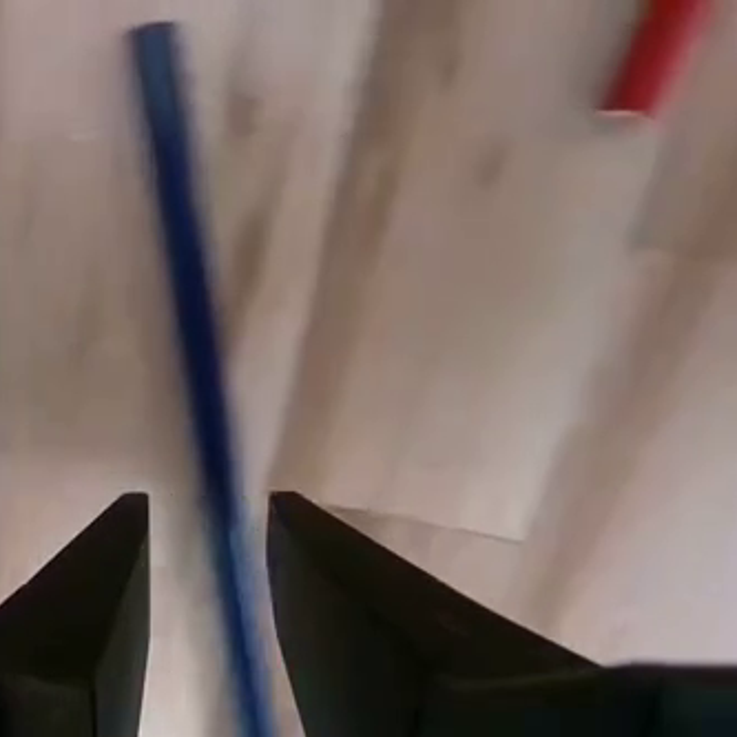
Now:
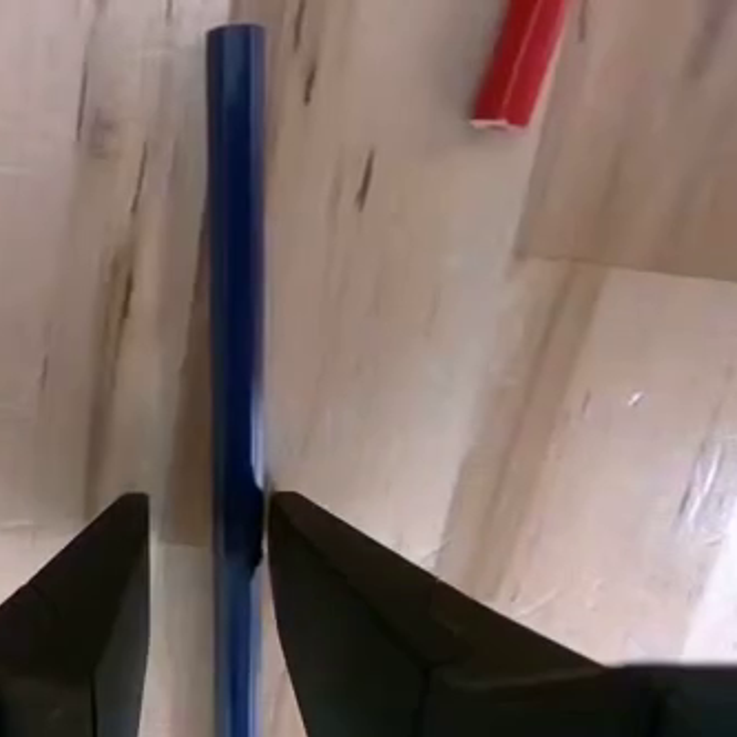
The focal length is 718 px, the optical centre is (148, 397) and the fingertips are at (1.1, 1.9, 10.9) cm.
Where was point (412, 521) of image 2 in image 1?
[509, 493]
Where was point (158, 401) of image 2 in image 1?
[275, 366]
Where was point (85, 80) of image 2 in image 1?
[235, 58]
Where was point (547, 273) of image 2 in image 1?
[663, 264]
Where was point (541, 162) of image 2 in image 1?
[664, 155]
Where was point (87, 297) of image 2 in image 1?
[221, 261]
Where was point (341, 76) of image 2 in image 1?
[479, 64]
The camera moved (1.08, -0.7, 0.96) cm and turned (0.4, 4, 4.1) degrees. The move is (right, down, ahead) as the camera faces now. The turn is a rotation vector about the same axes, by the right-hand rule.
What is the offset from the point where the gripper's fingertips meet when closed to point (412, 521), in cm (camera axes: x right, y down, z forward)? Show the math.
Match in image 1: (509, 493)
Lens distortion: small
Corrected for the turn = (509, 493) rotated by (-0.4, -4, -4.1) degrees = (454, 471)
Parallax in y = 471 - 521 = -50 px
Pixels from centre = 471 - 397 = 74 px
Depth = (focal length * move down - pixels from centre * move ahead) / parallax = (718 * (-0.7) - 74 * 0.96) / (-50) = (-502.6 - 71.04) / (-50) = -573.64 / (-50) = 11.5 cm
Right of the camera = (x - centre x) * depth / focal length = (412 - 148) * 11.5 / 718 = 4.2 cm
Down from the camera = (y - centre y) * depth / focal length = (521 - 397) * 11.5 / 718 = 2.0 cm
From the fingertips = (right, down, depth) - fingertips = (4.2, 2.0, 11.5) - (1.1, 1.9, 10.9) = (3.1, 0.1, 0.6) cm
Between the fingers? maybe
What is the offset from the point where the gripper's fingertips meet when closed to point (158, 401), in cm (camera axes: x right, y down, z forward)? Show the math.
Match in image 1: (275, 366)
Lens distortion: small
Corrected for the turn = (275, 366) rotated by (-0.4, -4, -4.1) degrees = (222, 364)
Parallax in x = 222 - 158 = 64 px
Pixels from centre = 222 - 148 = 74 px
Depth = (focal length * move right - pixels from centre * move ahead) / parallax = (718 * 1.08 - 74 * 0.96) / 64 = (775.44 - 71.04) / 64 = 704.4 / 64 = 11.0 cm
Right of the camera = (x - centre x) * depth / focal length = (158 - 148) * 11.0 / 718 = 0.2 cm
Down from the camera = (y - centre y) * depth / focal length = (401 - 397) * 11.0 / 718 = 0.1 cm
From the fingertips = (right, down, depth) - fingertips = (0.2, 0.1, 11.0) - (1.1, 1.9, 10.9) = (-0.9, -1.8, 0.1) cm
Between the fingers? maybe
